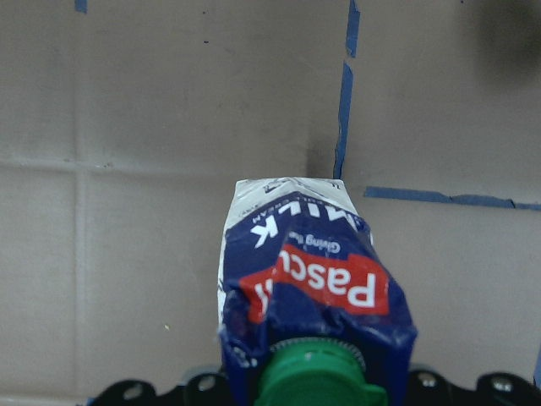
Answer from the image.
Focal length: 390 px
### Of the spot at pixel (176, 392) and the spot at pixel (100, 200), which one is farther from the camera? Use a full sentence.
Of the spot at pixel (100, 200) and the spot at pixel (176, 392), the more distant from the viewpoint is the spot at pixel (100, 200).

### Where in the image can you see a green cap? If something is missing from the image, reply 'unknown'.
(312, 372)

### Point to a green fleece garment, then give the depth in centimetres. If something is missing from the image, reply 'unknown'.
unknown

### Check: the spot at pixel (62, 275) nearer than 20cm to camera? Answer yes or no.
no

